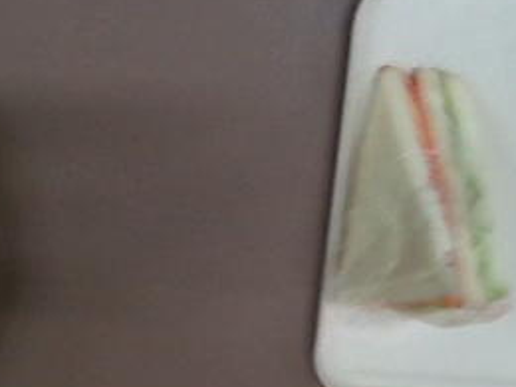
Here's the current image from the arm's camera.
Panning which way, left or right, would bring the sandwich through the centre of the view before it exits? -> Right
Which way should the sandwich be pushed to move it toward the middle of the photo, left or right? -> Left
